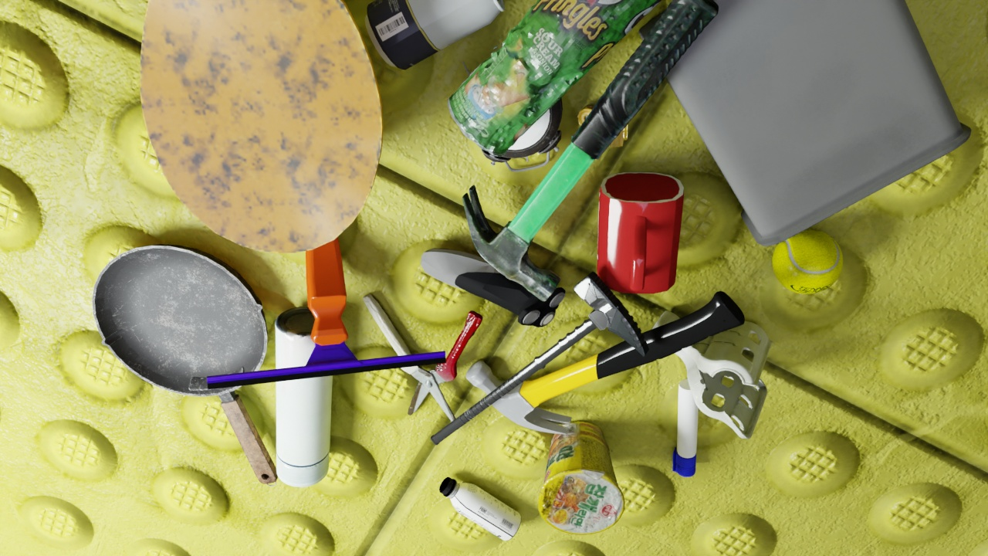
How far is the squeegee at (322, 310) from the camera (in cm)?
76.1
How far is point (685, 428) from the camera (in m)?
0.844
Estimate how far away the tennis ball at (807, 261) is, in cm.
71.7
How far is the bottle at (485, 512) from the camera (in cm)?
93.0
